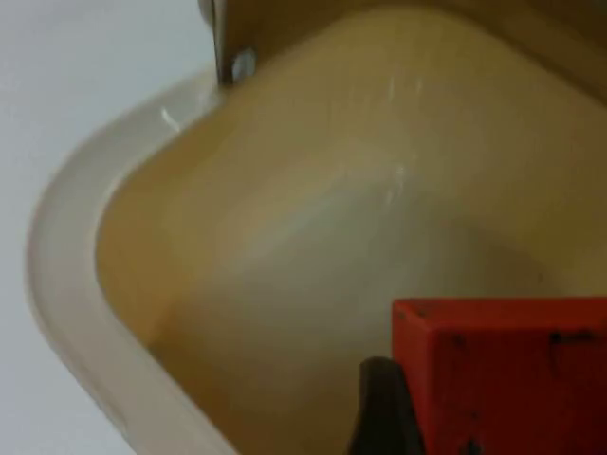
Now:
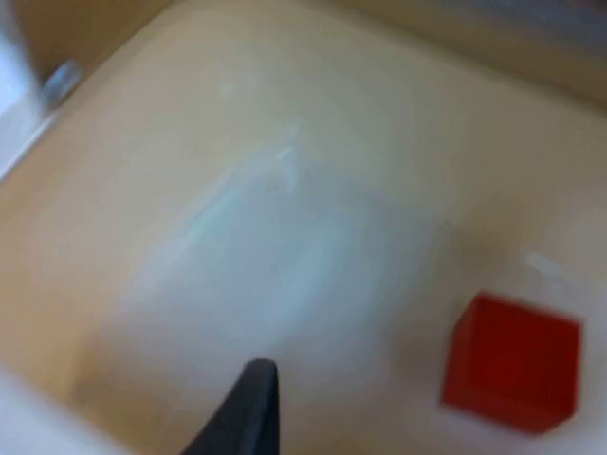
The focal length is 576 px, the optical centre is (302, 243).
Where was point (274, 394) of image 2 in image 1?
on the gripper
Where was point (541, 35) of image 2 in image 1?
out of view
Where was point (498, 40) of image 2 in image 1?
out of view
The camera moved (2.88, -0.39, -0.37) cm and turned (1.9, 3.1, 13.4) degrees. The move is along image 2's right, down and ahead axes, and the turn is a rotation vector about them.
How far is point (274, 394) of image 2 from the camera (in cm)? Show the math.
Match in image 1: it moves with the camera, so can't triangulate
Estimated depth ≈ 10.1 cm
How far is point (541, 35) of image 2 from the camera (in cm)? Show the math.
Match in image 1: out of view, so can't triangulate
Estimated depth ≈ 43.5 cm
